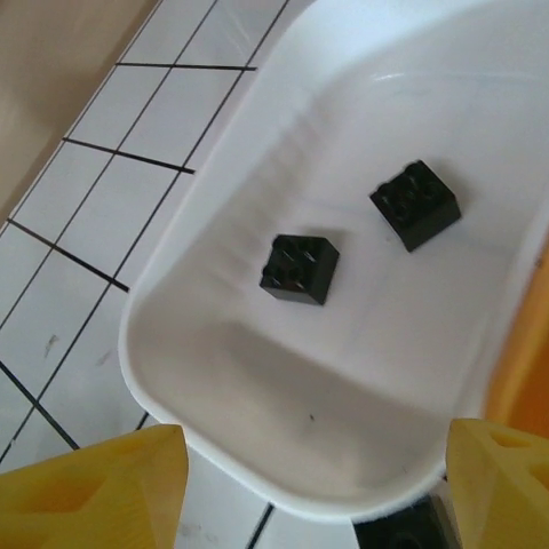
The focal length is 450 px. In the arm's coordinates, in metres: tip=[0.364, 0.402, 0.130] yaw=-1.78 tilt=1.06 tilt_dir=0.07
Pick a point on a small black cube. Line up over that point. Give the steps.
Small black cube: at (416, 205)
Spot straight below the gripper: (388, 474)
Offset right in the image ≈ 0.015 m
Offset up in the image ≈ 0.122 m
Image right, in the arm's axes = (cos(yaw), sin(yaw)) = (cos(-1.78), sin(-1.78)) = (-0.208, -0.978)
Image up, in the arm's axes = (-sin(yaw), cos(yaw)) = (0.978, -0.208)
Move = offset right × image right + offset up × image up = 0.015 × (-0.208, -0.978) + 0.122 × (0.978, -0.208) = (0.116, -0.040) m
Target = tip + move = (0.364, 0.402) + (0.116, -0.040) = (0.480, 0.362) m
Distance to move = √(0.116² + (-0.040)²) = 0.123 m
Lined up before moving (within 0.02 m)? 0.123 ≥ 0.02, so no
